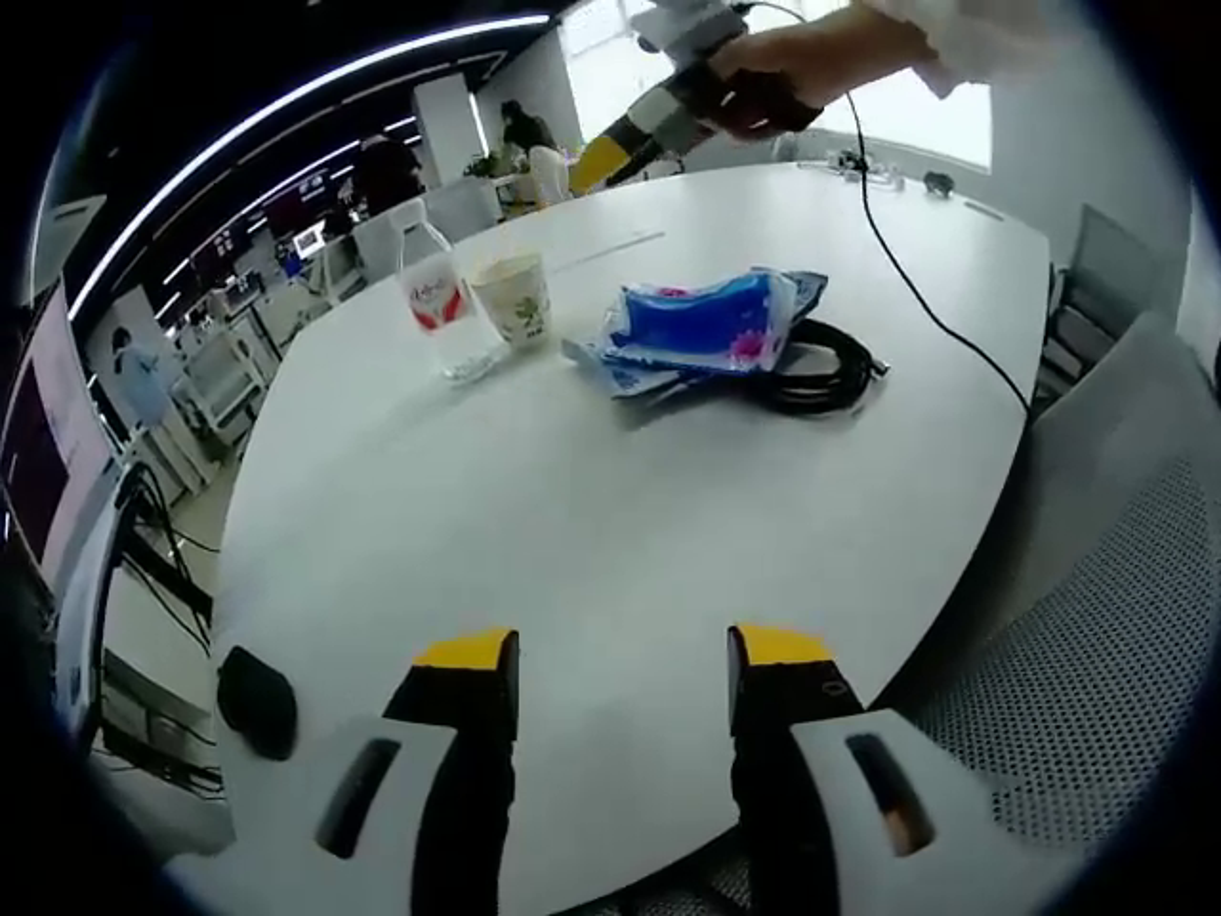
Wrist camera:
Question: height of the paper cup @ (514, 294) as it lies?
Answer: Its top is 3.2 in up.

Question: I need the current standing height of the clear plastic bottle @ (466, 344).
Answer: Its top is 6.1 in up.

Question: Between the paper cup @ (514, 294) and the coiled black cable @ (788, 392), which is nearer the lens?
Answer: The nearer one is the coiled black cable.

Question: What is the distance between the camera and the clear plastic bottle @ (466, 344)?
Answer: That's 13.0 in.

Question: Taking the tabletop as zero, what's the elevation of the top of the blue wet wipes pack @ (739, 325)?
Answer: Its top is 2.7 in up.

